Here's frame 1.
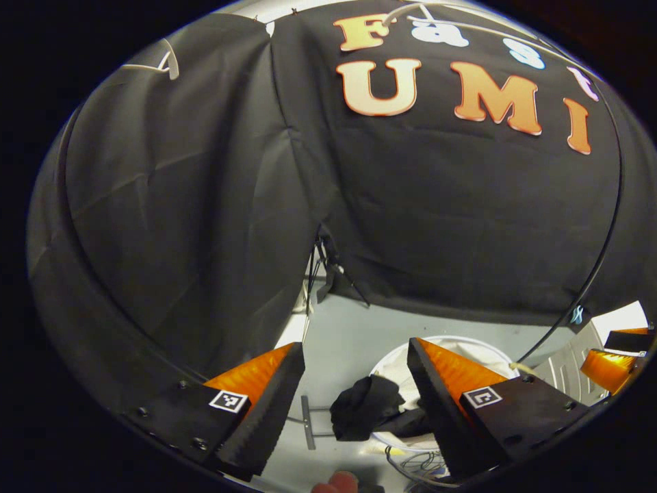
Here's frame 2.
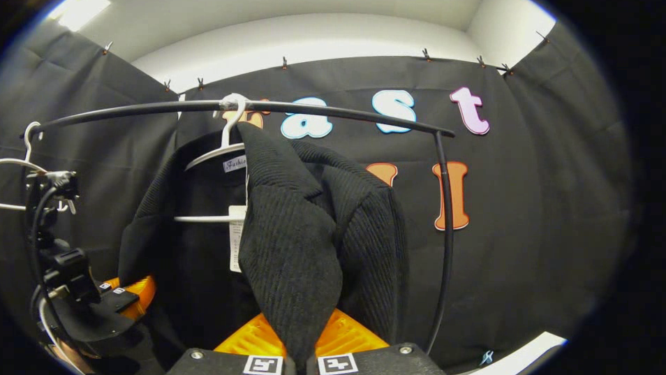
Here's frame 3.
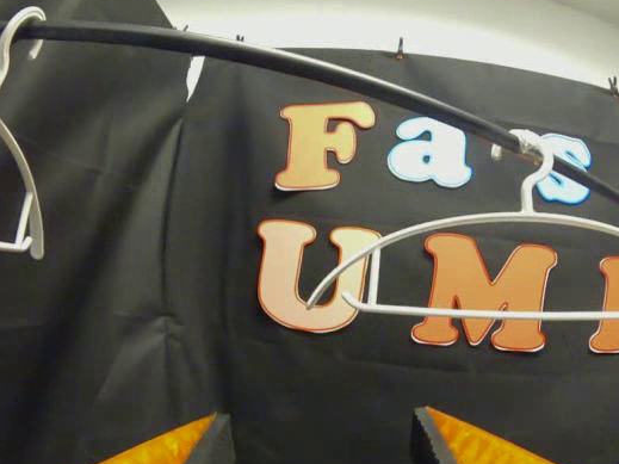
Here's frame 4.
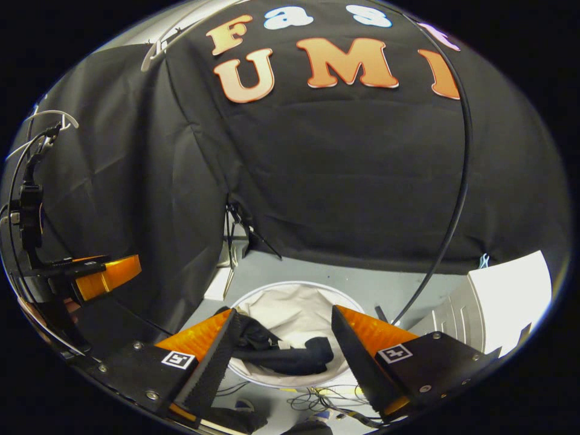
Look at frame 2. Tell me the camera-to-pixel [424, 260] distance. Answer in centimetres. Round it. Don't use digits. Seventy-nine centimetres.
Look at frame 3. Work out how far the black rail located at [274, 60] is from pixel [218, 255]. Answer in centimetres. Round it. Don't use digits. Eighty-four centimetres.
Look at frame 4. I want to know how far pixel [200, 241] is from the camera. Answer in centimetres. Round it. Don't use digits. One hundred six centimetres.
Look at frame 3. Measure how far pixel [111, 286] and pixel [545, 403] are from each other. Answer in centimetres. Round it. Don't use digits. One hundred twelve centimetres.
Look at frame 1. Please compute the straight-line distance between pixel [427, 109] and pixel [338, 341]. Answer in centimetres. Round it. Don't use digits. One hundred seven centimetres.
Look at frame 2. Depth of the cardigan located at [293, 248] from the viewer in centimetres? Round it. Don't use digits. Twelve centimetres.
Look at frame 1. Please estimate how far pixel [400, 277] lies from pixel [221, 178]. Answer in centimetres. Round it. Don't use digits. Eighty-eight centimetres.
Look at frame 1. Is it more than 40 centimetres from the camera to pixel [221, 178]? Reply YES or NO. YES.
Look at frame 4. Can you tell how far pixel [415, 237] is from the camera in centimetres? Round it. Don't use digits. Eighty-nine centimetres.
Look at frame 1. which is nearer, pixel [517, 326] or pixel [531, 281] Pixel [531, 281].
